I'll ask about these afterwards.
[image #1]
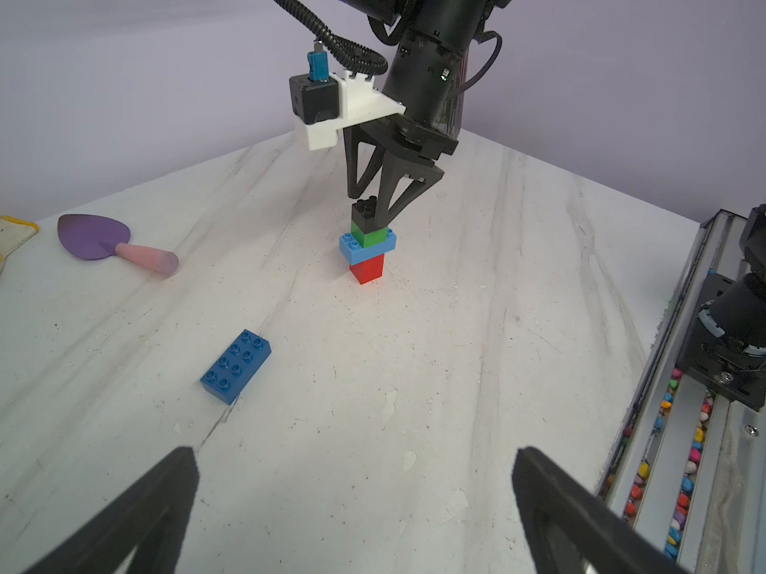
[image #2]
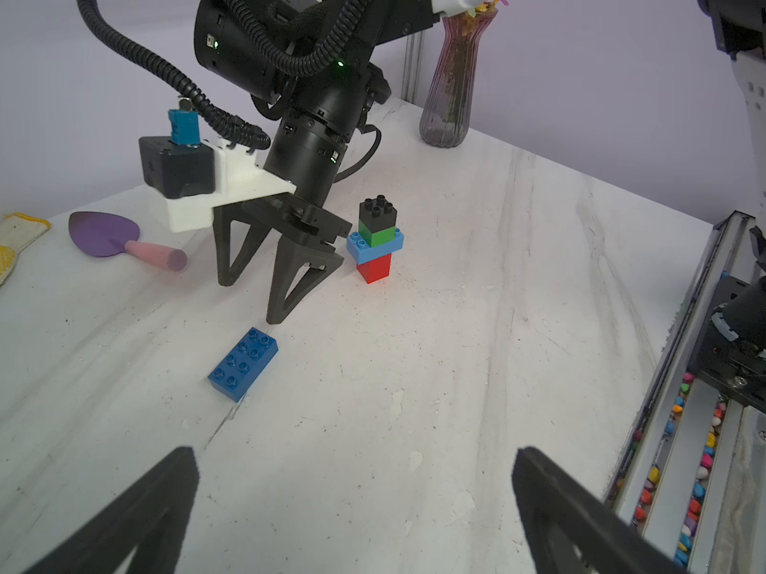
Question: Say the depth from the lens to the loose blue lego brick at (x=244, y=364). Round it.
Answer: 32 centimeters.

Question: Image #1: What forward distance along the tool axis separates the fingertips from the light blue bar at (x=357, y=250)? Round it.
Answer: 29 centimeters.

